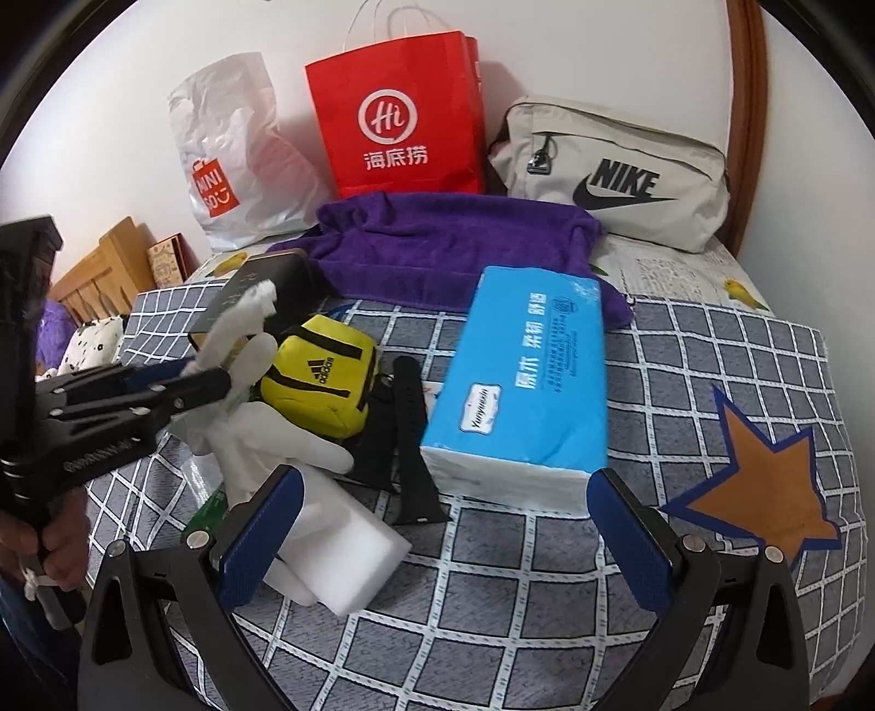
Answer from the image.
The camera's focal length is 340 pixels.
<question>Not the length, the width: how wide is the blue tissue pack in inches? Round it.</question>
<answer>3 in</answer>
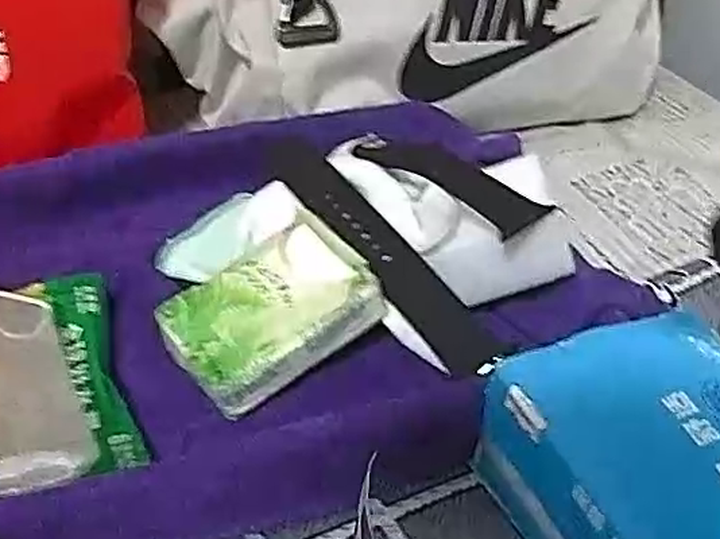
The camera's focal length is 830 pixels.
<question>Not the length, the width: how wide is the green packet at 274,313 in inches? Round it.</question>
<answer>2 in</answer>
